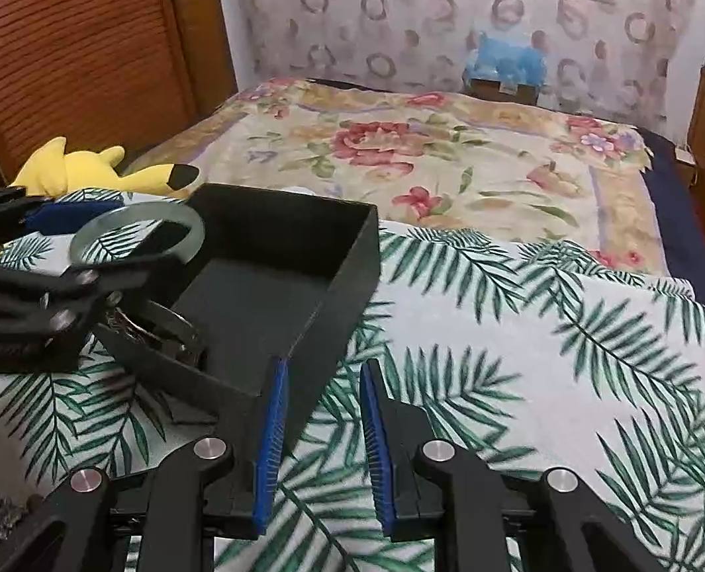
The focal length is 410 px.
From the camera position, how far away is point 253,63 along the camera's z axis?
81.35 inches

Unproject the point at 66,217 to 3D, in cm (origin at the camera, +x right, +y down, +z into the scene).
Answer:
(-15.1, -3.6, 17.5)

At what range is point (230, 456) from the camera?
0.075 metres

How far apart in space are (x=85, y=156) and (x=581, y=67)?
192.6 cm

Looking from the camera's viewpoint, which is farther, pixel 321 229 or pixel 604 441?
pixel 321 229

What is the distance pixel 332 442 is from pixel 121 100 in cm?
118.9

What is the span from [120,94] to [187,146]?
0.952ft

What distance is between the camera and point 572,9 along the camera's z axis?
129.9 centimetres

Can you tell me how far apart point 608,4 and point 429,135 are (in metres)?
1.240

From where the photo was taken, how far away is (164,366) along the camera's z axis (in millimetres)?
170

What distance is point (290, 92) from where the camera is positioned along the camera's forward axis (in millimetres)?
1282

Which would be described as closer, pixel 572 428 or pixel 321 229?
pixel 572 428

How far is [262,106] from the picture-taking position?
3.974 feet

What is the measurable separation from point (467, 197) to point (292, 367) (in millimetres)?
749

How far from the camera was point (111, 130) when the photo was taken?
96.6cm

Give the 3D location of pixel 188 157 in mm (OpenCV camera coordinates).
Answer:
(-419, -330, 952)

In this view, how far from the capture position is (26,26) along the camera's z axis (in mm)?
586

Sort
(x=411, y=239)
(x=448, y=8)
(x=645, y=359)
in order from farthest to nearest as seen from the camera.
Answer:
(x=448, y=8) > (x=411, y=239) > (x=645, y=359)

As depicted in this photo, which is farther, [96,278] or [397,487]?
[96,278]

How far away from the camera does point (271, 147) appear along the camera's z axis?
1.060m

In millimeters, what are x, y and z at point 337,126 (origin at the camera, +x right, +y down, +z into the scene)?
(-38, -467, 1133)

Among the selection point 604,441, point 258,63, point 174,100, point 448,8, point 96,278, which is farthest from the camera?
point 258,63

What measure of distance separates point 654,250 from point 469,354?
720 mm
